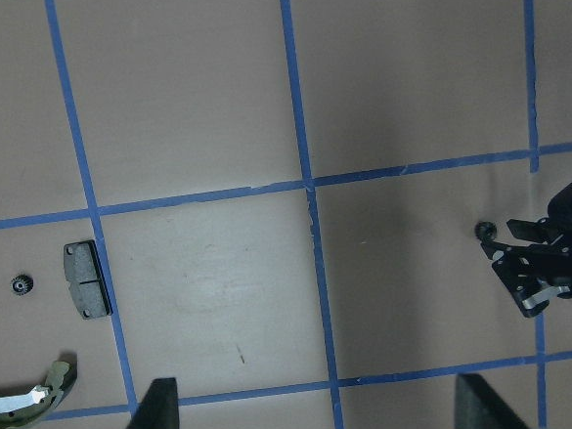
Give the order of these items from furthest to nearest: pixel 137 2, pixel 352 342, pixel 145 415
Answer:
1. pixel 352 342
2. pixel 137 2
3. pixel 145 415

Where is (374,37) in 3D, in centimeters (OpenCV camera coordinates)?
(9.0, -18.2, 47.1)

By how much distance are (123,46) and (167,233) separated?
7.94 inches

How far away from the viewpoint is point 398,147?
19.24 inches

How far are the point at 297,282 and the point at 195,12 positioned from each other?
30.8 centimetres

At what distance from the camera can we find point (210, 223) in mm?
502

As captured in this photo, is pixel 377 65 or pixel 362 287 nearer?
pixel 377 65

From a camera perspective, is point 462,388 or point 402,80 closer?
point 462,388

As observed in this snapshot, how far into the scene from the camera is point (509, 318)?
520 millimetres

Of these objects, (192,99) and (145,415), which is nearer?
(145,415)

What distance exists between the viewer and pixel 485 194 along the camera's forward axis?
0.50 metres

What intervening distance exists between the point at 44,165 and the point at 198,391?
1.024 feet

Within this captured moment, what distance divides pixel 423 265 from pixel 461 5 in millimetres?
274

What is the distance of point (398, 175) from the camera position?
0.49m

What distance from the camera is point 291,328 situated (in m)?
0.52

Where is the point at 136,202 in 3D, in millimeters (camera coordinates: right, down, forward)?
(-165, -13, 498)

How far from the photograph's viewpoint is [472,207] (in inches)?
19.65

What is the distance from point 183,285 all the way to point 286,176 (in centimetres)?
17.2

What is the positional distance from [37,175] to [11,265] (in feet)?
0.36

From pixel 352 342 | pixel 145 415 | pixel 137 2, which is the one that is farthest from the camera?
pixel 352 342

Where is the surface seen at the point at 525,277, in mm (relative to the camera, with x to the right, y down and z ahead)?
(205, 54, 391)

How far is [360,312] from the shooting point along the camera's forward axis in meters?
0.52

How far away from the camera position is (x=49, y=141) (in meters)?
0.49
